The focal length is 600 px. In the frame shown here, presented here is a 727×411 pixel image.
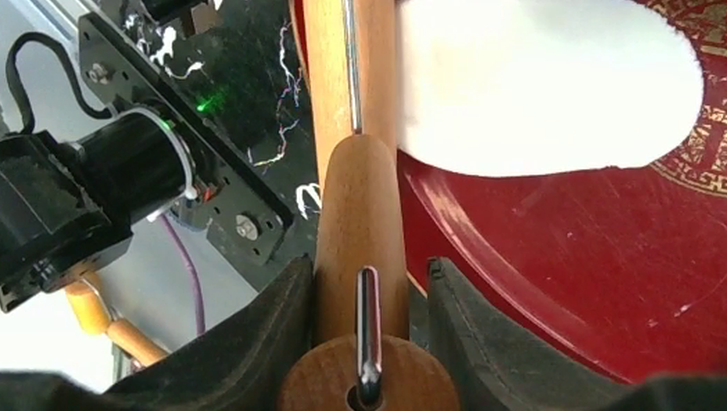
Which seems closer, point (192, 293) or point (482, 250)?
point (482, 250)

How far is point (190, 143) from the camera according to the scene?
0.38 metres

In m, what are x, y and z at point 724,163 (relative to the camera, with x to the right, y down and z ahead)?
(0.110, -0.013, 0.179)

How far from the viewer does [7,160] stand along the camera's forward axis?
12.31 inches

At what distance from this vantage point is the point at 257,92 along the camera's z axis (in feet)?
1.06

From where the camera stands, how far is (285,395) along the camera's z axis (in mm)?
92

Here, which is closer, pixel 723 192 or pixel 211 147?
pixel 723 192

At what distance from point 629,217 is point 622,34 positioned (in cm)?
6.9

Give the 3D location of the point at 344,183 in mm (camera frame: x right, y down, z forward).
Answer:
(-5, -6, 166)

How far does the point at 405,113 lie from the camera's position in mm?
236

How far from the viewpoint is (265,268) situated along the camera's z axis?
430mm

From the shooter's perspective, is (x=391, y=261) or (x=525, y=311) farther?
(x=525, y=311)

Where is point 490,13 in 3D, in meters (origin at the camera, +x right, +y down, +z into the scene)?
(0.042, -0.064, 0.197)

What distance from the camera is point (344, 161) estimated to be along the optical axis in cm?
17.5

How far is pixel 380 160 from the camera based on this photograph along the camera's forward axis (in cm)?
17.5

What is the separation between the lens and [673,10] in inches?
6.51

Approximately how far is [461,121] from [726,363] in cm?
13.3

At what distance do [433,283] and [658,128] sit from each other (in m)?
0.11

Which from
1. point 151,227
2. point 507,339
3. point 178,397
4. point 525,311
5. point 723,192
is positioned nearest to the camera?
point 178,397

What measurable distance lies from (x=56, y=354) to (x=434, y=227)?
71.4 cm

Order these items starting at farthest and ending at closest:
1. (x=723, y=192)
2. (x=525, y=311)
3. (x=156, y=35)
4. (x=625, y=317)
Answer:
(x=156, y=35) > (x=525, y=311) > (x=625, y=317) > (x=723, y=192)

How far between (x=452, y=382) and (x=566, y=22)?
13.0 cm

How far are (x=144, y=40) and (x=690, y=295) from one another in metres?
0.32
